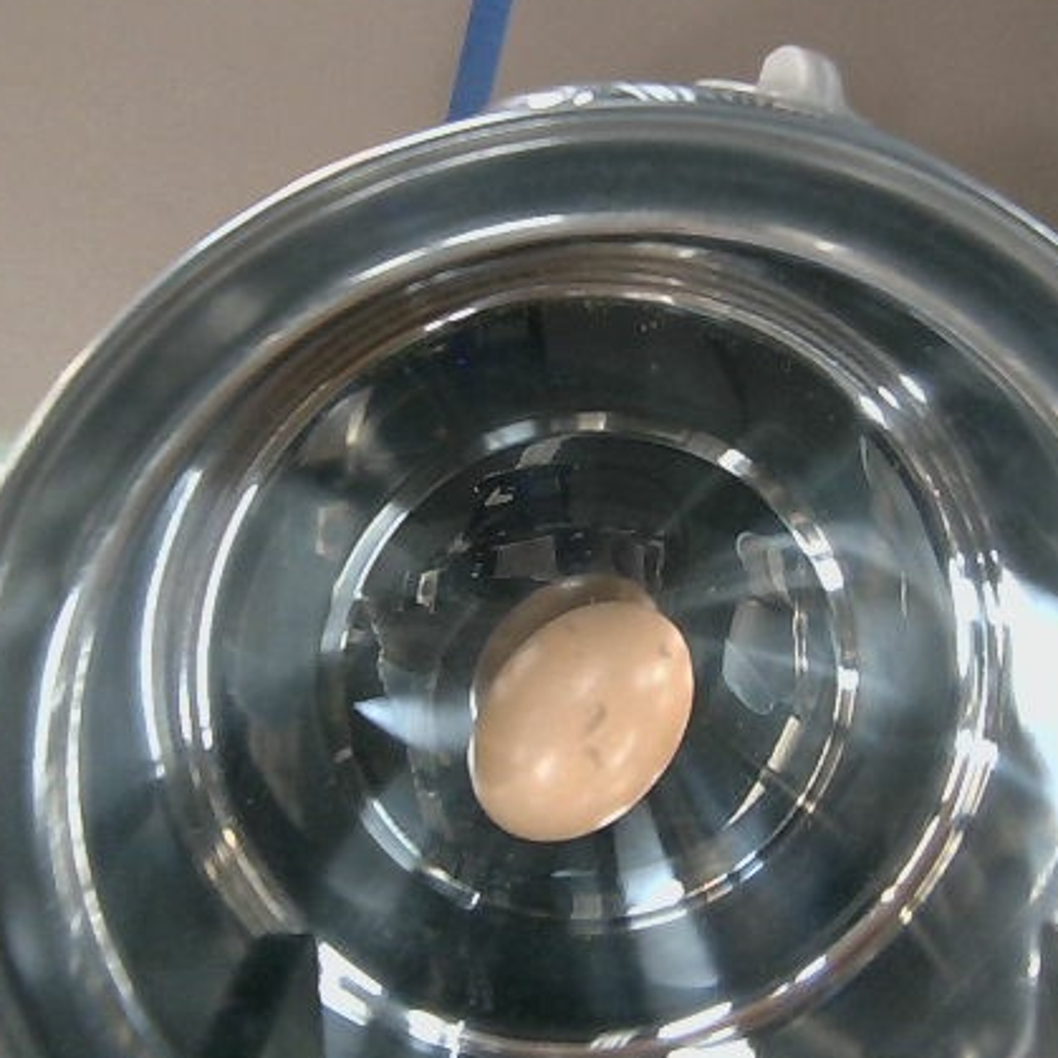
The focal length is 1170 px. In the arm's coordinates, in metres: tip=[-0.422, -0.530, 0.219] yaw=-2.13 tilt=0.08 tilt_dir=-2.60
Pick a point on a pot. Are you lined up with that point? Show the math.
Pot: pixel (708, 352)
Going straight down, the gripper lands at: (591, 693)
Error right in the image ~ 0.032 m
Error up in the image ~ 0.083 m
Image right, in the arm's axes = (cos(yaw), sin(yaw)) = (cos(-2.13), sin(-2.13)) = (-0.531, -0.848)
Image up, in the arm's axes = (-sin(yaw), cos(yaw)) = (0.848, -0.531)
Move = error right * image right + error up * image up = 0.032 * (-0.531, -0.848) + 0.083 * (0.848, -0.531) = (0.053, -0.071) m
New position = tip + move = (-0.422, -0.530) + (0.053, -0.071) = (-0.369, -0.601) m
Distance to move = sqrt(0.053**2 + (-0.071)**2) = 0.089 m
Lined up (within 0.02 m)? 0.089 >= 0.02, so no
